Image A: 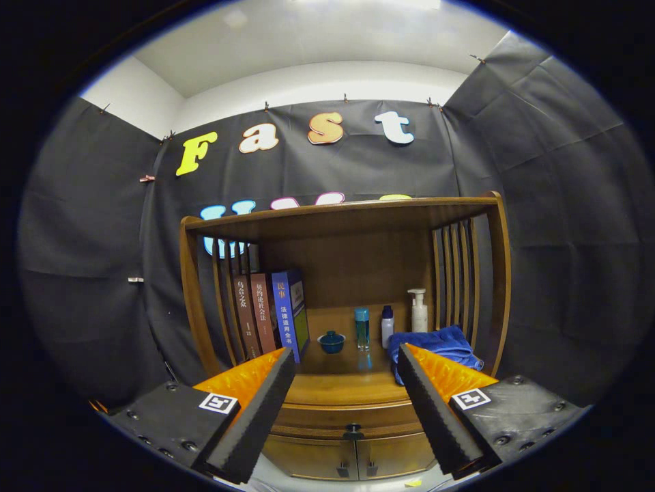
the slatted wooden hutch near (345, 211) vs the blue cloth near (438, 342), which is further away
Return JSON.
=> {"result": "blue cloth"}
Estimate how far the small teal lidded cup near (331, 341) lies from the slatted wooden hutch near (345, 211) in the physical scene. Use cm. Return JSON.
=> {"result_cm": 40.0}
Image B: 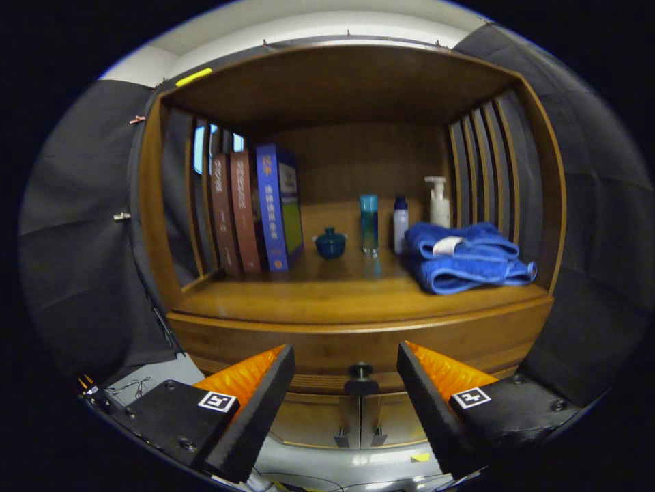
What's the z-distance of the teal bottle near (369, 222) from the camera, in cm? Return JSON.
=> {"result_cm": 45.5}
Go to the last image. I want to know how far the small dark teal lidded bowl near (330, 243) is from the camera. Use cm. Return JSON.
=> {"result_cm": 44.9}
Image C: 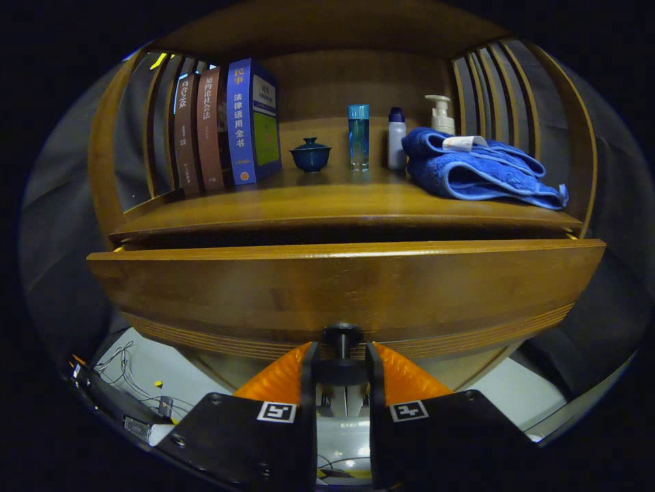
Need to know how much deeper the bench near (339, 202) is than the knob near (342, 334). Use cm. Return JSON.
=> {"result_cm": 5.0}
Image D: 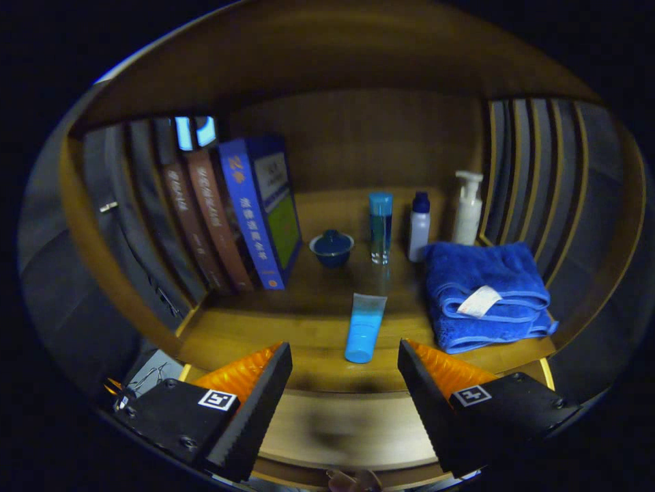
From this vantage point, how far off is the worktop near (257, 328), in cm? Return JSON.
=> {"result_cm": 28.4}
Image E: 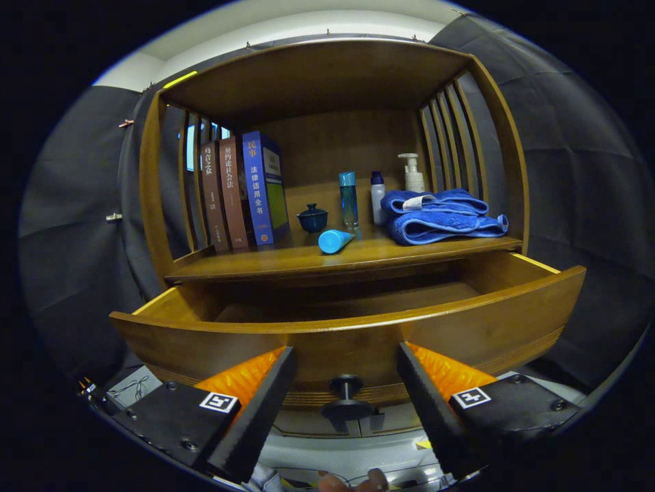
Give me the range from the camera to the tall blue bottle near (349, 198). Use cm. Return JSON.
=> {"result_cm": 48.6}
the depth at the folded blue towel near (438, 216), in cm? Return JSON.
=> {"result_cm": 27.8}
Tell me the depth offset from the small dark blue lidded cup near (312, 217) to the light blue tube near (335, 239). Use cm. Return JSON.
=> {"result_cm": -18.4}
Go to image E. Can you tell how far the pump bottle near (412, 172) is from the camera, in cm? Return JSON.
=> {"result_cm": 46.9}
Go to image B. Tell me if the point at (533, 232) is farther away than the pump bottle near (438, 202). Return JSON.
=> {"result": true}
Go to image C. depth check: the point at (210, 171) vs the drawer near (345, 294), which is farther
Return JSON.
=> {"result": "point at (210, 171)"}
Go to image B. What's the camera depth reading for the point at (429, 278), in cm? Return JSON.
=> {"result_cm": 24.8}
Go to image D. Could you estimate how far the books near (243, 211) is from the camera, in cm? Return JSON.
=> {"result_cm": 28.5}
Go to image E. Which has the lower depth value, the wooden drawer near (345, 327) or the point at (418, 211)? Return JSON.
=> {"result": "wooden drawer near (345, 327)"}
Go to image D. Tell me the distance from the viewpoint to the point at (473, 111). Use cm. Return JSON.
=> {"result_cm": 29.2}
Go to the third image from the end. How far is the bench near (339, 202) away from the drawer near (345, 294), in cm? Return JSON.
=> {"result_cm": 9.1}
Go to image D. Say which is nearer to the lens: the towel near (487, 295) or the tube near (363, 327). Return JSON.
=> {"result": "towel"}
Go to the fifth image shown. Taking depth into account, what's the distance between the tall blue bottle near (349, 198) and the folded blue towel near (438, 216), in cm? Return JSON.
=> {"result_cm": 24.4}
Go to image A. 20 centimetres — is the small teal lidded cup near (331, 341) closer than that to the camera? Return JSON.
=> {"result": false}
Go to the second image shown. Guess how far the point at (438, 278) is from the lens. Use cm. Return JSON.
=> {"result_cm": 25.7}
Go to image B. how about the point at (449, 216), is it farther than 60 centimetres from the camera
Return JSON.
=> {"result": false}
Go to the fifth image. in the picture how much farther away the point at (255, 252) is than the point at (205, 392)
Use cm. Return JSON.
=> {"result_cm": 31.9}
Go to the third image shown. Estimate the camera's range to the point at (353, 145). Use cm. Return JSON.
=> {"result_cm": 35.5}
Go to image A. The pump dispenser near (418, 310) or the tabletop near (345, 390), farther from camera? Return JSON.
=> {"result": "pump dispenser"}
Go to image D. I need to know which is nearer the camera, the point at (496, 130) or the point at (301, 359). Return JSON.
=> {"result": "point at (301, 359)"}
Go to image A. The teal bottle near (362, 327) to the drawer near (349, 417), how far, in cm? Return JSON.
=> {"result_cm": 29.2}
